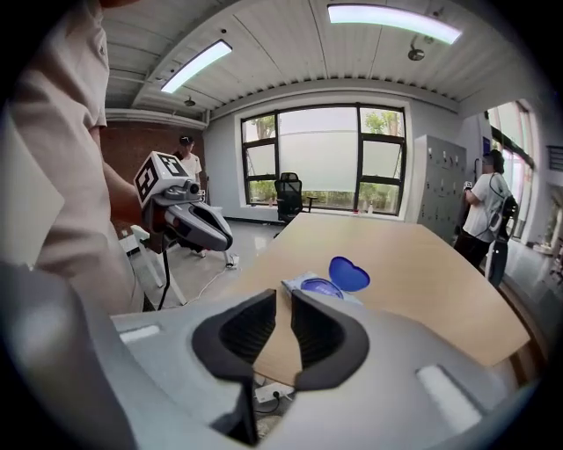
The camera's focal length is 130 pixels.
(1) Can you tell how far pixel (307, 252) is from the camera, in meters? Number only.
Solution: 0.52
(2) Can you tell how far the pack at pixel (321, 287) is from the camera, in meters? Number only.
Solution: 0.28
(3) Can you tell how far pixel (393, 155) is from the camera, in meters? Number only.
Solution: 2.02
(4) Can you tell how far pixel (379, 273) is from the camera, in meters? Number only.
Solution: 0.37
